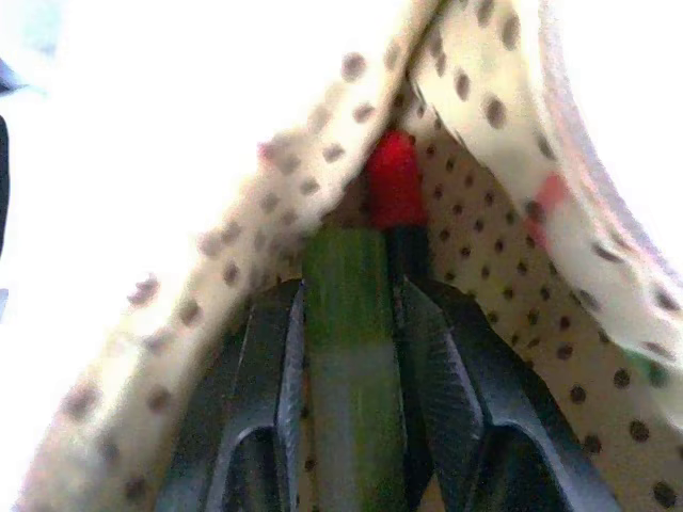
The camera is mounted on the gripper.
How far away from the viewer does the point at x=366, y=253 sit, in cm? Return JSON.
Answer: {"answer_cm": 9.9}
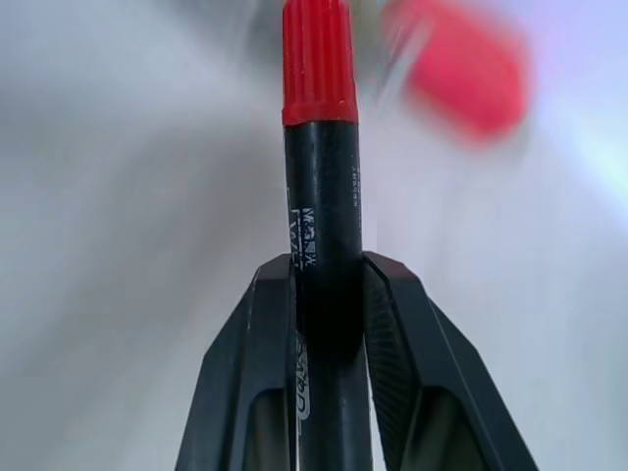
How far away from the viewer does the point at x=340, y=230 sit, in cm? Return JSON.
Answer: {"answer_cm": 8.9}
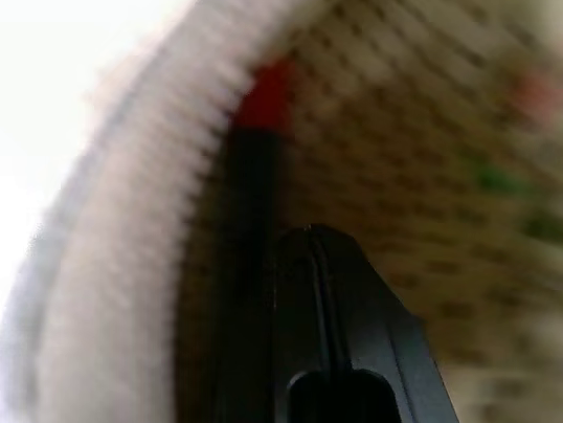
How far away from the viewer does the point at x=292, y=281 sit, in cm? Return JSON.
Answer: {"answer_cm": 6.8}
